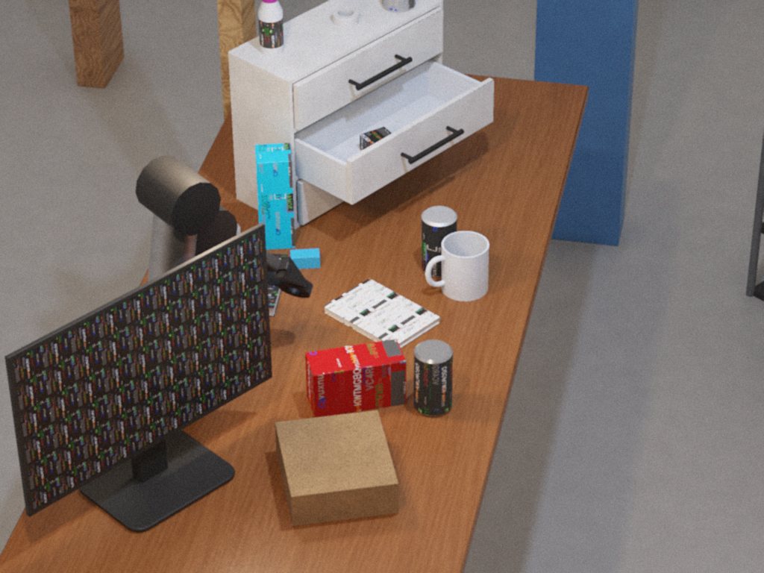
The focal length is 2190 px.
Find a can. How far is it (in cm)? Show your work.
Position in the image: (433, 377)
Endpoints: (433, 339), (433, 415)
Size in pixels = 415 − 339 = 76 px
Real size ≈ 13.3 cm
Distance from the camera = focal length × real size / size in pixels = 2190 × 13.3 / 76 = 383.2 cm
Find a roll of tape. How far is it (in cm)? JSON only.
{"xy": [295, 289], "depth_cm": 387.0}
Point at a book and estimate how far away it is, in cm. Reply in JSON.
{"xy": [381, 313], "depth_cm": 398.5}
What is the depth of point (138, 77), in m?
6.53
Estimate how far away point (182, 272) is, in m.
3.45
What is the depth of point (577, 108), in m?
4.59
